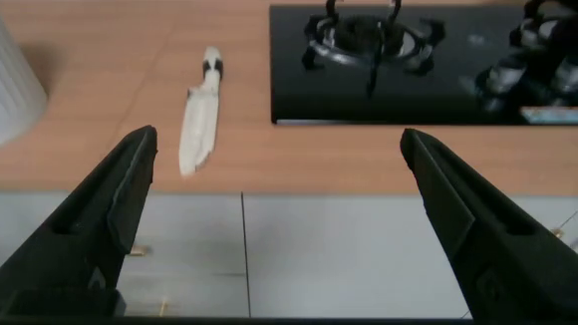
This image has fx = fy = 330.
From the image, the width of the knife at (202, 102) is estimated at 0.037m.
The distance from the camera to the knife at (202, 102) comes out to 0.391m.
